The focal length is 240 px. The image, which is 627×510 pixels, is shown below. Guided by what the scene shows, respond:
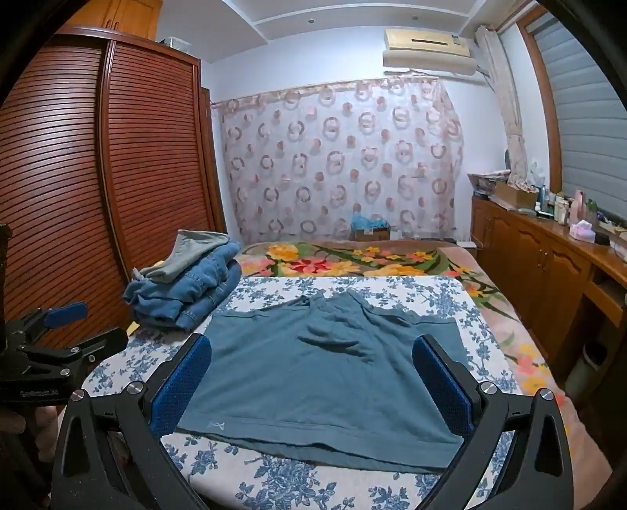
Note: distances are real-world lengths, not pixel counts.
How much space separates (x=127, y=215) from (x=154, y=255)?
240 millimetres

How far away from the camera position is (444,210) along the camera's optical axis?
1928 millimetres

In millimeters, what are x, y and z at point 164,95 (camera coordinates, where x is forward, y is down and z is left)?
(854, -913, 782)

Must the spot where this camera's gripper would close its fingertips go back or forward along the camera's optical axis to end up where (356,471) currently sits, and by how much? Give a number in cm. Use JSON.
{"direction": "forward", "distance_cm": 4.0}

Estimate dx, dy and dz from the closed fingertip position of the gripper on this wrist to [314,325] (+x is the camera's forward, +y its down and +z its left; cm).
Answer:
(25.0, 5.5, -0.2)

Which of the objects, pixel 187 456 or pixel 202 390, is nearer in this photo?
pixel 187 456

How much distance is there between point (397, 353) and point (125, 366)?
17.72 inches

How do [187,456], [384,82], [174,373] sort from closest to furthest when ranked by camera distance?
1. [174,373]
2. [187,456]
3. [384,82]

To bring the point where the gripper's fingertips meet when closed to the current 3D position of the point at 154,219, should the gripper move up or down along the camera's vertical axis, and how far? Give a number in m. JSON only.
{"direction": "up", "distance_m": 0.266}

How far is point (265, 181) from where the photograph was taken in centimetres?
218.8

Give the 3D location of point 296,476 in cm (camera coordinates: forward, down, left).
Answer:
(16.9, 20.1, 1.5)

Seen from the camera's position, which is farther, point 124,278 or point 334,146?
point 334,146

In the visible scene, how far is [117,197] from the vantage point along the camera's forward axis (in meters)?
0.732

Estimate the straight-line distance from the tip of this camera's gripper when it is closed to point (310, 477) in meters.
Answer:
0.168

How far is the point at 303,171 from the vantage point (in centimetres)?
208.7

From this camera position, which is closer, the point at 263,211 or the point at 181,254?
the point at 181,254

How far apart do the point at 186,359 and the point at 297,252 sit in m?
1.400

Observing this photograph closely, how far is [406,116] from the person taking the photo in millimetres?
1703

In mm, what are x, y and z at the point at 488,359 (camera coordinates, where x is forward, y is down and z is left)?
(260, 130, -251)

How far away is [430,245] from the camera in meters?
1.409

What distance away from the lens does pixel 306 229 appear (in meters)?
2.281

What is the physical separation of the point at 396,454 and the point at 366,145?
2.161 metres

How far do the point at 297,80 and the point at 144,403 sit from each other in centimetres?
249.4

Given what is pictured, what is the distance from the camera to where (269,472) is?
0.568 feet

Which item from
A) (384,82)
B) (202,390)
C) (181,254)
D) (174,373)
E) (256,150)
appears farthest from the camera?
(256,150)

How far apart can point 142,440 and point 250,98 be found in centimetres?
259.8

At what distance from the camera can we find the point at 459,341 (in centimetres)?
29.8
